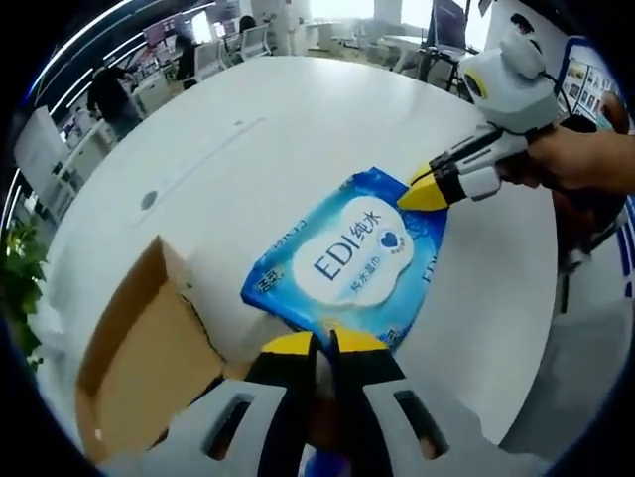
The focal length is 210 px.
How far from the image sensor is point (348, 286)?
144mm

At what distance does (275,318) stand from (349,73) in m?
0.606

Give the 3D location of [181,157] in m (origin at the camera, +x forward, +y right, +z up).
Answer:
(0.296, -0.262, 0.144)

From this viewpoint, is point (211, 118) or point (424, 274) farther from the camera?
point (211, 118)

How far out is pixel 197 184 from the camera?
25.5 centimetres

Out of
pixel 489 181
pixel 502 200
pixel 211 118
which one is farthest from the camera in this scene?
pixel 211 118

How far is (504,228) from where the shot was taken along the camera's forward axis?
0.202 metres

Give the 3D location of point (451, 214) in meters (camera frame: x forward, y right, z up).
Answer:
(0.214, 0.150, 0.027)

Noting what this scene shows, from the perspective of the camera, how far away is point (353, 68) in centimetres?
47.8

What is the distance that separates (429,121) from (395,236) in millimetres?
295

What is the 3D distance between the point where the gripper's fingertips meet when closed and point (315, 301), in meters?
0.016

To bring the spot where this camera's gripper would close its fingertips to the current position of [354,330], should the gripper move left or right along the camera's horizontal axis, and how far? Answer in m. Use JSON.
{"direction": "right", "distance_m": 0.022}

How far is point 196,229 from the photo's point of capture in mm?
218

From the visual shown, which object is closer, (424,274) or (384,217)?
(424,274)

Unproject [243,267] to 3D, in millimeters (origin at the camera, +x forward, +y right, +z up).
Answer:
(193, -80, -30)

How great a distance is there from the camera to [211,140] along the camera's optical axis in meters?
0.309

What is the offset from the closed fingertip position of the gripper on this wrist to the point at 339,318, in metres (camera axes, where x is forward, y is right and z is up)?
(0.008, 0.012, -0.004)

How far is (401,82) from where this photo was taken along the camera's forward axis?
0.419m

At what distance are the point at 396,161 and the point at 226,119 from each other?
33.5cm

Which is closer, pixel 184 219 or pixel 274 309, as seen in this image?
pixel 274 309

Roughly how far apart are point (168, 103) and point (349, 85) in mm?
682

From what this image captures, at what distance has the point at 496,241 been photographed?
0.636ft

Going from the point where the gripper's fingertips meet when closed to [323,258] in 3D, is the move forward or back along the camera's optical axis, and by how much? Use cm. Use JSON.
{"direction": "forward", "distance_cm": 2.9}

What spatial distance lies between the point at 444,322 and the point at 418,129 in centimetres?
30.0

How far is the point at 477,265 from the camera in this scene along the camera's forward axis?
0.182m

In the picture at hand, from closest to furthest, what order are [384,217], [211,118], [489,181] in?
[489,181], [384,217], [211,118]

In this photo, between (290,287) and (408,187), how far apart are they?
0.455ft
